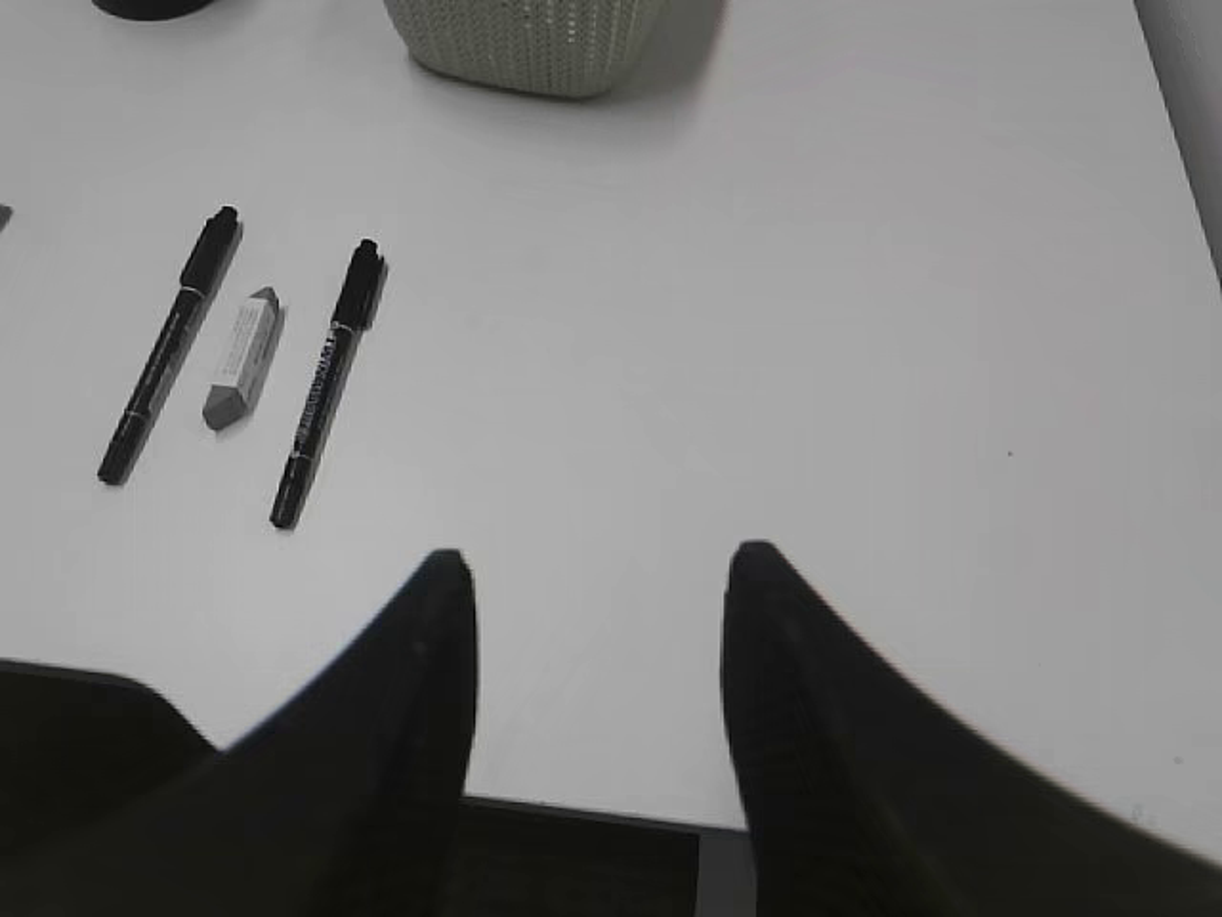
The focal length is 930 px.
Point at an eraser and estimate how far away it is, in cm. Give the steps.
Position in the image: (239, 377)
Opposite edges: (219, 431), (271, 289)
Size in pixels = √((271 − 219)² + (431 − 289)²) = 151 px
True size ≈ 6.4 cm
Distance = focal length × true size ÷ size in pixels = 930 × 6.4 ÷ 151 = 39.4 cm
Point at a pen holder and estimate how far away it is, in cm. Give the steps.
Position in the image: (569, 48)
Opposite edges: (409, 48), (642, 48)
Size in pixels = 642 − 409 = 233 px
True size ≈ 11.7 cm
Distance = focal length × true size ÷ size in pixels = 930 × 11.7 ÷ 233 = 46.7 cm
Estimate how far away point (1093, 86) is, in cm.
51.3
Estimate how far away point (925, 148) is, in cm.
48.1
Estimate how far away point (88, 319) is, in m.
0.398
